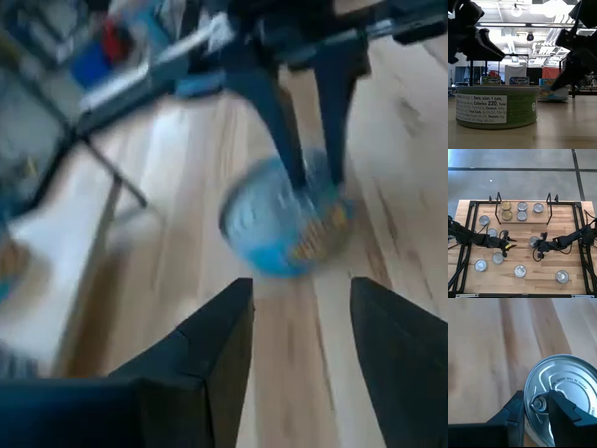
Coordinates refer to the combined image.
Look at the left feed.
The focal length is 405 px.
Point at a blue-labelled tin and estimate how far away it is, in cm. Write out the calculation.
Pixel: (286, 226)
Edge pixels: (230, 247), (336, 186)
Size in pixels = sqrt((336 - 230)^2 + (247 - 186)^2) = 122 px
True size ≈ 7.6 cm
Depth = focal length * true size / size in pixels = 405 * 7.6 / 122 = 25.2 cm
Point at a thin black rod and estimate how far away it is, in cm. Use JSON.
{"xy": [131, 188], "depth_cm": 39.1}
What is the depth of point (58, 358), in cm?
25.4
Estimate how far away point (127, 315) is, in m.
0.31
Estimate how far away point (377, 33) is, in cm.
22.1
